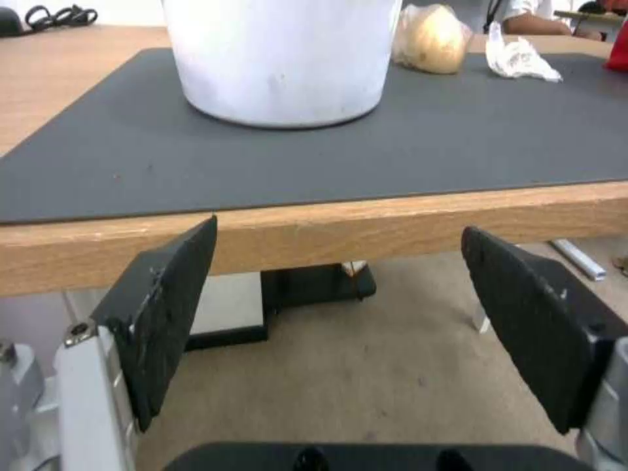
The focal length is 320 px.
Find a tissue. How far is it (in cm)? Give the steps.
Position in the image: (515, 59)
Edges: (487, 42), (553, 82)
Size in the image = √((553 − 487)² + (82 − 42)²) = 77 px
Actual size ≈ 9.4 cm
Distance = focal length × actual size / size in the image = 320 × 9.4 / 77 = 39.1 cm
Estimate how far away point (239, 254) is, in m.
0.163
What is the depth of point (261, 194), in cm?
17.8
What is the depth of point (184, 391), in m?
0.991
